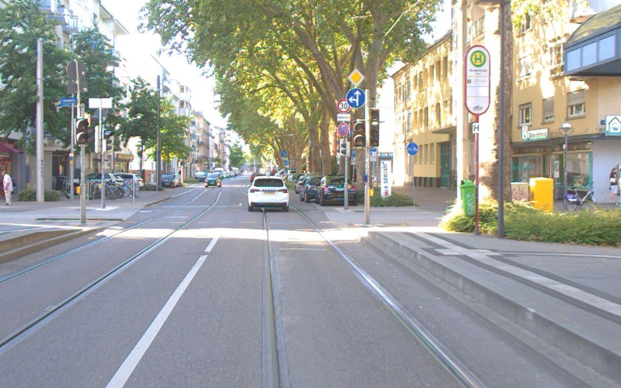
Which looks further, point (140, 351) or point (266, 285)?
point (266, 285)

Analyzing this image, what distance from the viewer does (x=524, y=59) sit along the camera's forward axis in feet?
159

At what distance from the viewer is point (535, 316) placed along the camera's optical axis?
283 inches

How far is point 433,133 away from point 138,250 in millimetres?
59203

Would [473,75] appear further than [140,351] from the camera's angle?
Yes

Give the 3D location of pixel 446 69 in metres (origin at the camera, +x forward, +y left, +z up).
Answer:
(69.20, -11.96, 10.52)

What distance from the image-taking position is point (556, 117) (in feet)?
143

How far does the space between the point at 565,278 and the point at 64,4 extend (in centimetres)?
5876

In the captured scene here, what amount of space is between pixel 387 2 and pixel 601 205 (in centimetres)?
2042

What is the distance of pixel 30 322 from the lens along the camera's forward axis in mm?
8207

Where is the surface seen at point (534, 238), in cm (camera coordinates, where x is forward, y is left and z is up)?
(1536, -434, -82)

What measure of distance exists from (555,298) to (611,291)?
3.01 feet

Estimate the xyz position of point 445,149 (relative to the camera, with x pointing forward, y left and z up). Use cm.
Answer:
(6992, -1199, 377)

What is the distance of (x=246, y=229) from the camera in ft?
72.8

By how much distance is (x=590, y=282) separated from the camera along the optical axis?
356 inches

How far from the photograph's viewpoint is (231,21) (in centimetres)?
3664

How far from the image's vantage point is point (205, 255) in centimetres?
1498

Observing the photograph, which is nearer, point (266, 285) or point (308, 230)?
point (266, 285)

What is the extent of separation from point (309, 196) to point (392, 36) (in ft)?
37.7

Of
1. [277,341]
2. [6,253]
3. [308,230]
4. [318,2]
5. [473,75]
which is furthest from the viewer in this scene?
[318,2]

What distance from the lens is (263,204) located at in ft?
105

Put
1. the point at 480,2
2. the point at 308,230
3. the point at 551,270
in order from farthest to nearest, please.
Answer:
the point at 308,230, the point at 480,2, the point at 551,270

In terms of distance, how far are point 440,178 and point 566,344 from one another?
66376mm
